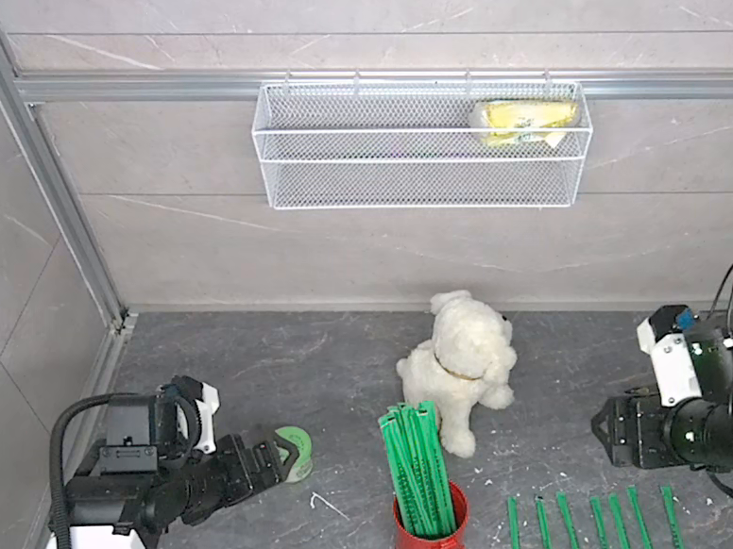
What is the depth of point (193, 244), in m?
1.175
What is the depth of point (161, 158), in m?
1.038
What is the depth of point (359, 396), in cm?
111.2
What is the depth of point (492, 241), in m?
1.165
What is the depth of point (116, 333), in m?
1.258
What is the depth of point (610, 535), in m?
0.951
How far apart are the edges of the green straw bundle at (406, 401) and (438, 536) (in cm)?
18.7
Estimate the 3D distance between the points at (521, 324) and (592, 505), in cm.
36.3
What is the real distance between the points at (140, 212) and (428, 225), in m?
0.470
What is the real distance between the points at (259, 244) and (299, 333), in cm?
16.7
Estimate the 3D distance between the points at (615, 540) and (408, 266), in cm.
55.9
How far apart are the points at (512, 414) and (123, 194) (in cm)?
70.8
